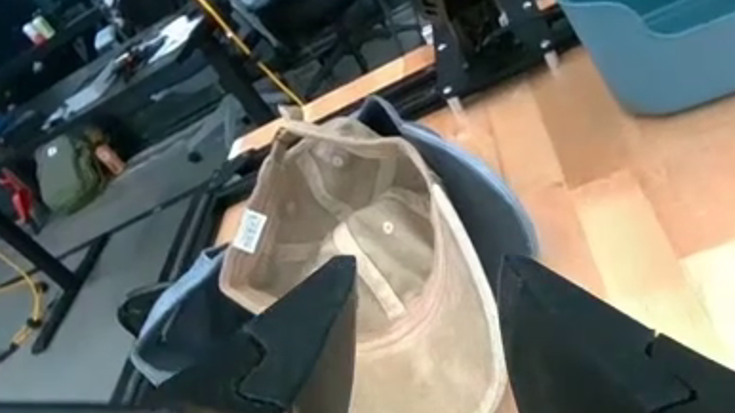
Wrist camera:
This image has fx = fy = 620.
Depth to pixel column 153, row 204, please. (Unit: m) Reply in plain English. Roughly 3.22 meters.
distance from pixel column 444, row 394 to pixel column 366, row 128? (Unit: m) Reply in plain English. The distance is about 0.20 meters.
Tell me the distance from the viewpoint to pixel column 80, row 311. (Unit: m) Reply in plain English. I'd say 2.74 meters.
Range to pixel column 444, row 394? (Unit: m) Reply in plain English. It's 0.37 meters away.
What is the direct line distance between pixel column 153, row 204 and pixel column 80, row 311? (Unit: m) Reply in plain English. I'd say 0.69 meters.
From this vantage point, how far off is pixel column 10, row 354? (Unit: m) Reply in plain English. Close to 2.78 meters.
